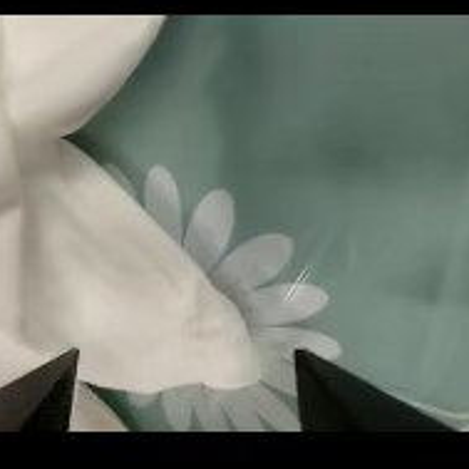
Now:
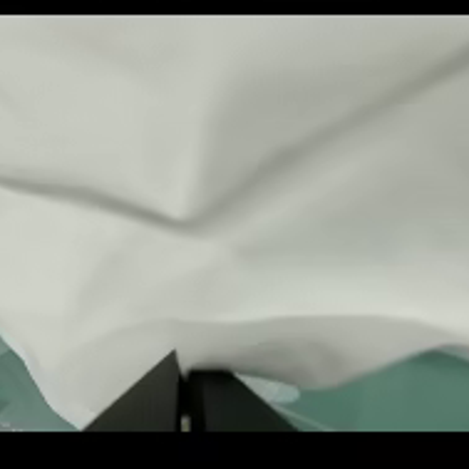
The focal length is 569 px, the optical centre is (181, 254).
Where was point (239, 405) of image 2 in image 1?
on the gripper
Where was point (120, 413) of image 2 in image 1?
on the gripper
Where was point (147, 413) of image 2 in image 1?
on the gripper
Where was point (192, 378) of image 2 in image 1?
on the gripper
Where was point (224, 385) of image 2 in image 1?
on the gripper
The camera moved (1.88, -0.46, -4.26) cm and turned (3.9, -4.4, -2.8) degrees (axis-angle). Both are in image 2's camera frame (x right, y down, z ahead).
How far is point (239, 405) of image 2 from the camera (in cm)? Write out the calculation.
Same point in image 1: it moves with the camera, so can't triangulate
Estimated depth ≈ 14.5 cm
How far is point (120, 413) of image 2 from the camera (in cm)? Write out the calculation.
Same point in image 1: it moves with the camera, so can't triangulate
Estimated depth ≈ 14.1 cm
